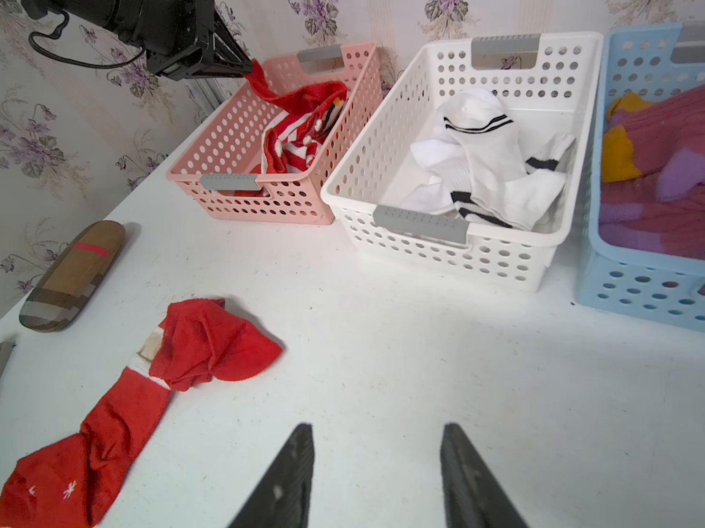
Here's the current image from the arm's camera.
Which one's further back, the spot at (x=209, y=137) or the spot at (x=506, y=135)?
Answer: the spot at (x=209, y=137)
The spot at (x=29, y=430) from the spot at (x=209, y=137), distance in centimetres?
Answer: 37.2 cm
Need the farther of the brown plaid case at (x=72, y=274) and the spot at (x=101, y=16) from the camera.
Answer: the brown plaid case at (x=72, y=274)
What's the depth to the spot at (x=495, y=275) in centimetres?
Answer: 27.5 cm
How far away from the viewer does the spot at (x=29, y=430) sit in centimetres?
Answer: 35.7 cm
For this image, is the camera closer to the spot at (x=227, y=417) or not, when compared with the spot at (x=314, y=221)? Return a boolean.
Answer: true
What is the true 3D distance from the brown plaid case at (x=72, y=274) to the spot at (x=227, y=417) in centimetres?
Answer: 30.9 cm
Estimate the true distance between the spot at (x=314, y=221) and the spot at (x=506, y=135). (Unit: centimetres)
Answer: 23.2 cm
